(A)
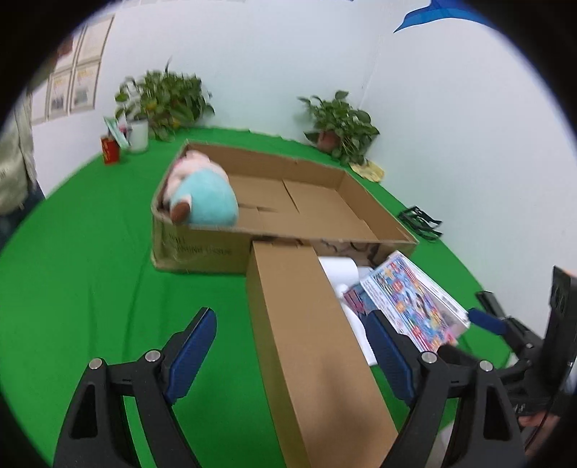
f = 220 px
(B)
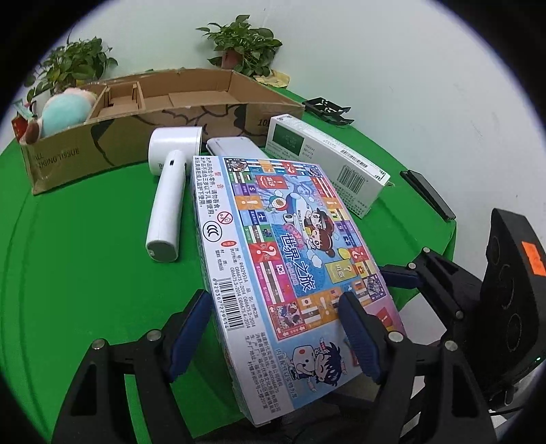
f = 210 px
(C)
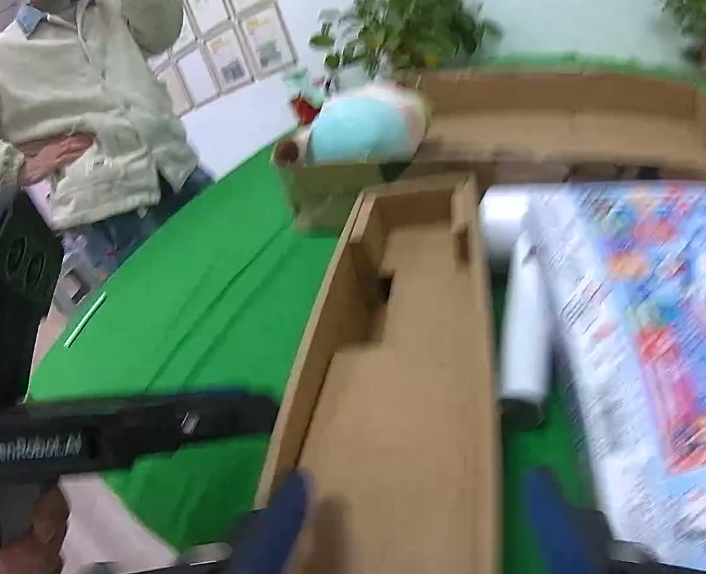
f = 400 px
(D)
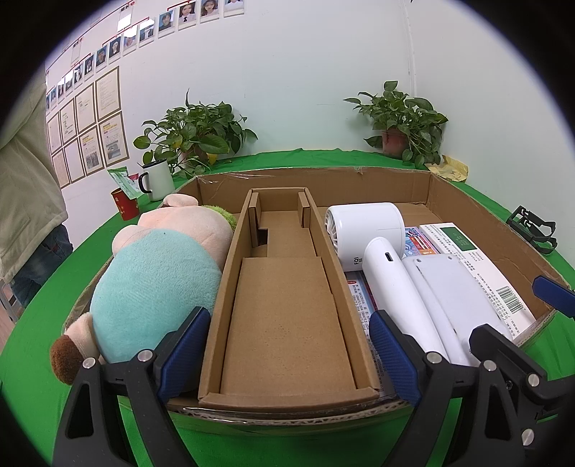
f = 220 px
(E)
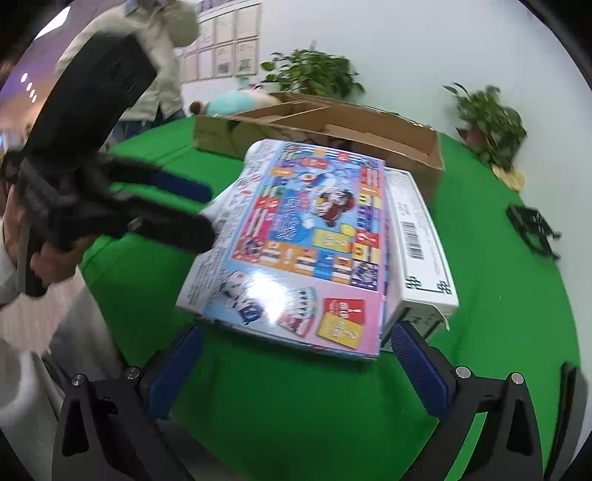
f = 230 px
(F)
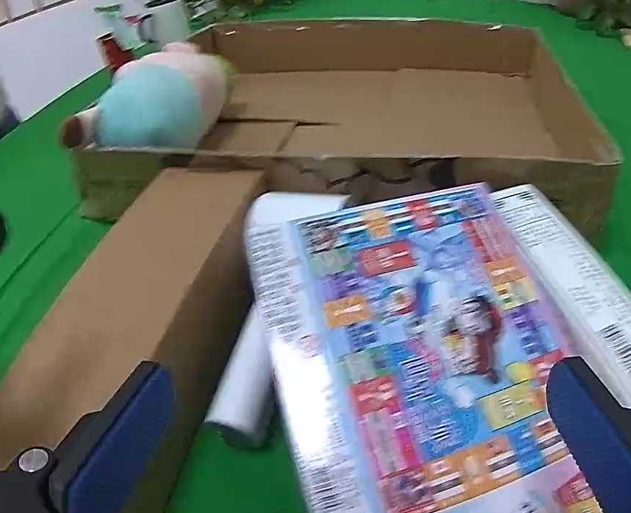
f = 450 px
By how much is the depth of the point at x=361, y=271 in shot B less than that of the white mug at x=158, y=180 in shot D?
43.3 cm.
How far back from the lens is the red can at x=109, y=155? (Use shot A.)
Approx. 46.4 cm.
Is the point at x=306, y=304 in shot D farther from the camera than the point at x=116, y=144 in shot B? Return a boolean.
False
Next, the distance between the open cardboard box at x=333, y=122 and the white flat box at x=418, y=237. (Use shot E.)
Approx. 56.2 cm.
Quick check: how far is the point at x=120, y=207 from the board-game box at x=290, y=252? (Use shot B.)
Approx. 19.2 cm.
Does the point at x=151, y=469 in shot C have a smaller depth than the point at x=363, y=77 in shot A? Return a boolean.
True
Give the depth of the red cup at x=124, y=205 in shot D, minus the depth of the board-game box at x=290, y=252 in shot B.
36.1 cm.
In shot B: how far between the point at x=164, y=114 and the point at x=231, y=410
Approx. 30.2 cm.
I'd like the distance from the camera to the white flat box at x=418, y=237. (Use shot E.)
Approx. 14.8 cm.
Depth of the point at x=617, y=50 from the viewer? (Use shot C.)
Approx. 99.0 cm.
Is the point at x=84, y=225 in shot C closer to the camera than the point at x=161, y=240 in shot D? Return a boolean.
False
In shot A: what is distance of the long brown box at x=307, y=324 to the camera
Approx. 21.3 cm.
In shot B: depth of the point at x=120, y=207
Approx. 19.0 cm.
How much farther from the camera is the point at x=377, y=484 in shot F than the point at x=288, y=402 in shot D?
8.3 cm.
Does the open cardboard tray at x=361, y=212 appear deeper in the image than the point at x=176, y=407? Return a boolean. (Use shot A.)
True
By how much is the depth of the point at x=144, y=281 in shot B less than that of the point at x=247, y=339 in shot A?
9.8 cm.
